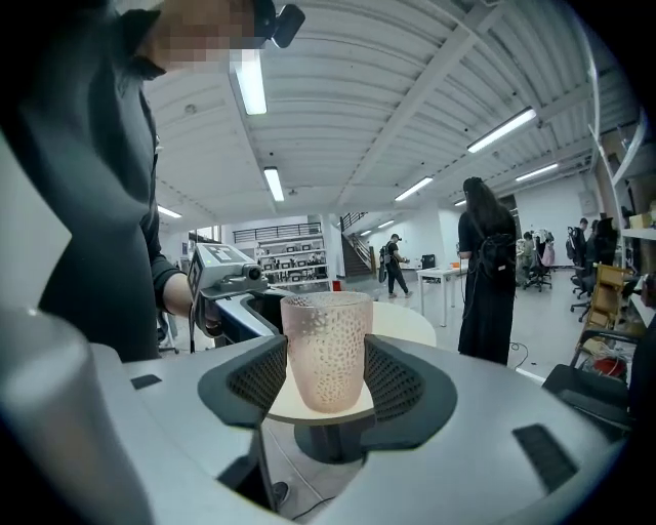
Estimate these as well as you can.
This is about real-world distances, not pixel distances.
The segment joining the spot at pixel (436, 317) and the spot at pixel (391, 126) has a length of 3.04 m.
Along the camera's viewing axis, the spot at pixel (391, 126) is 1.70 m out.
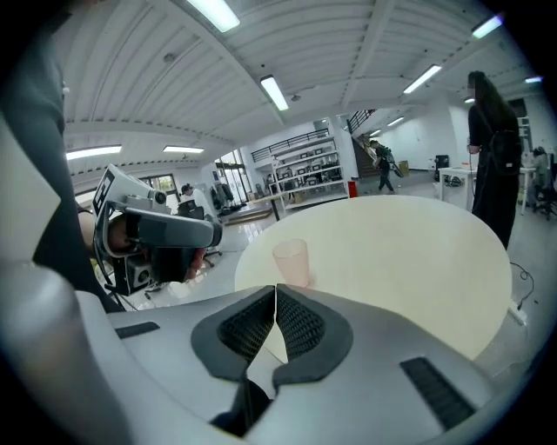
The segment joining the spot at pixel (188, 142) and the cup at (290, 260) has a length of 4.22 m.
Along the camera's viewing axis, the spot at pixel (188, 142) is 2.94 m out.
